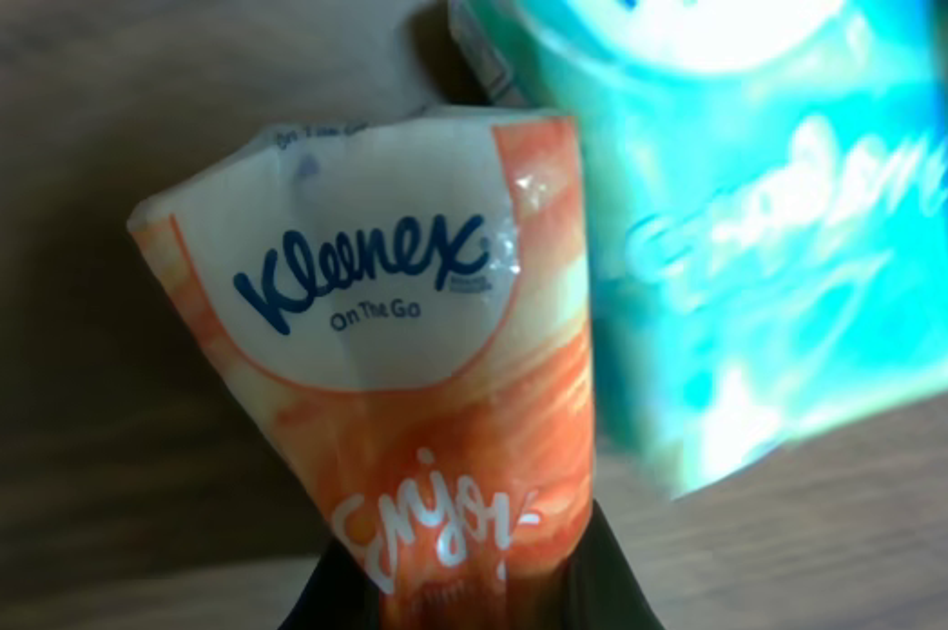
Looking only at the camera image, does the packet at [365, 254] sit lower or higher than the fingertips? higher
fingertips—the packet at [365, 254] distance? 2.2 in
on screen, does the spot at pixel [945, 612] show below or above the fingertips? below
